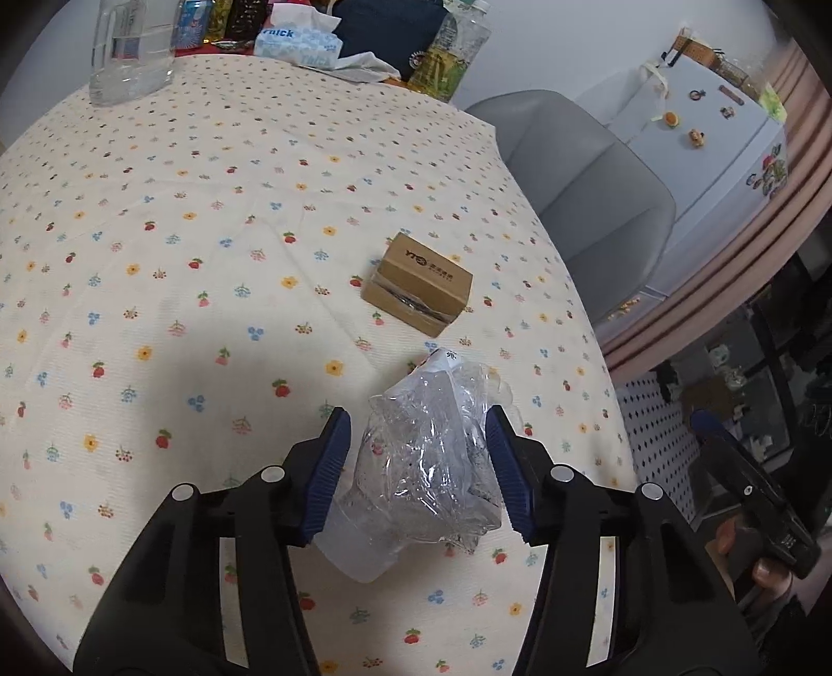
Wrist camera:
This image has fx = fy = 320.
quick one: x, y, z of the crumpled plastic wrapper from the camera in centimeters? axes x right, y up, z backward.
0.6, -4.7, -11.4
